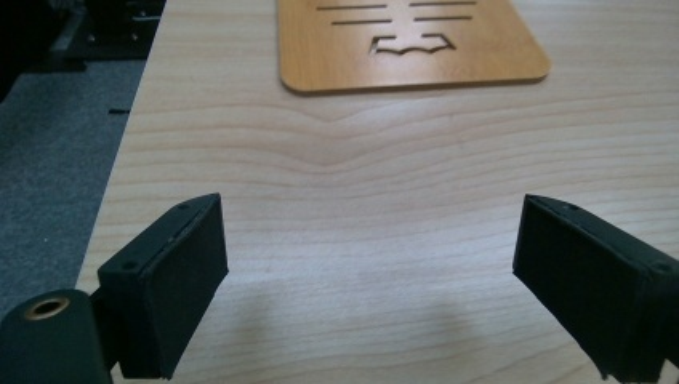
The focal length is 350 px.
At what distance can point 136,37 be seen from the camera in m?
1.215

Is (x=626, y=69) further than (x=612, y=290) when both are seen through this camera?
Yes

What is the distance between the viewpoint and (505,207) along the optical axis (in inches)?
5.47

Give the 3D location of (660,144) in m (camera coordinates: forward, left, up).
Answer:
(0.158, -0.147, 0.022)

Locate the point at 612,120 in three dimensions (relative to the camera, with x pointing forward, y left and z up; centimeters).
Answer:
(16.6, -13.1, 3.4)

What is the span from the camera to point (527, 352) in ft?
0.364

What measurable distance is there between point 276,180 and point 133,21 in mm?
1466

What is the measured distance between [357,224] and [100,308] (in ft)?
0.286

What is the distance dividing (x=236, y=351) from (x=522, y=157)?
13.8 centimetres

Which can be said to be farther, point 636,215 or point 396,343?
point 636,215

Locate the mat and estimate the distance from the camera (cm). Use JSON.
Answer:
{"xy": [407, 40], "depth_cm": 18.7}

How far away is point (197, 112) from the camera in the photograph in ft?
0.531

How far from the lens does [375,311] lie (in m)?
0.117

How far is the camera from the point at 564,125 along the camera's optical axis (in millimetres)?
163

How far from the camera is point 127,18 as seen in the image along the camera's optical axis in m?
1.242

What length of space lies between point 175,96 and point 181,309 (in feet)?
0.415

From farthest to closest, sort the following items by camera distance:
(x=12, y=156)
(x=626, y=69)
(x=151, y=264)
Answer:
(x=12, y=156) → (x=626, y=69) → (x=151, y=264)

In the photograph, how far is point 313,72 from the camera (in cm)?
17.3
